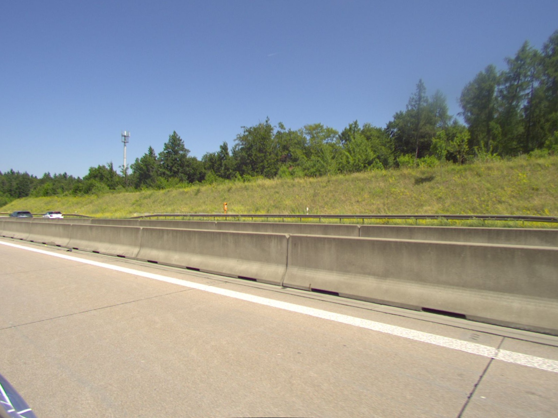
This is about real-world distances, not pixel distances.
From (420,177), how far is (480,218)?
41.1ft

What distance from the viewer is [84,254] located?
496 inches

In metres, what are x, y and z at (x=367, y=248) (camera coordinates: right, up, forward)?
(1.50, -0.66, 5.91)

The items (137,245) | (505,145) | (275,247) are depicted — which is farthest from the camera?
(505,145)

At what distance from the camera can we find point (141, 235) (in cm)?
1090

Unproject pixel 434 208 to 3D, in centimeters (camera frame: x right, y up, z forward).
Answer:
(1258, 8, 2844)

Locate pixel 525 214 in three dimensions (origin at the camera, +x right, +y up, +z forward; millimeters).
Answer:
(16529, -351, 23733)

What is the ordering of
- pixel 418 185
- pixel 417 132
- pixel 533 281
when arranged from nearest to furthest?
1. pixel 533 281
2. pixel 418 185
3. pixel 417 132

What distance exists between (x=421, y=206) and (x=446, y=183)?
13.5ft

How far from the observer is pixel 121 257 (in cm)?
1144

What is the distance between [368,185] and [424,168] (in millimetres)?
5511

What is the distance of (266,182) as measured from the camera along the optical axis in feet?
161

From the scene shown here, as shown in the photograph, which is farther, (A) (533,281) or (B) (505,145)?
(B) (505,145)

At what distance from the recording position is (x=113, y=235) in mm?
12131

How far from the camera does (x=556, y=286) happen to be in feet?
14.4

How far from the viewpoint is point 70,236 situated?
14.6 metres

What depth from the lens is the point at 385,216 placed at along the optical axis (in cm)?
2544

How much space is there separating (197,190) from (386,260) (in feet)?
179

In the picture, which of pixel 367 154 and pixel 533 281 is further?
pixel 367 154

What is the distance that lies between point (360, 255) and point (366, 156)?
38.0 meters

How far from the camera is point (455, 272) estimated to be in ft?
16.6

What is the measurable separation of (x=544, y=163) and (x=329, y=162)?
71.8 ft

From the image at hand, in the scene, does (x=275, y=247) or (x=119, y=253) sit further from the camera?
(x=119, y=253)
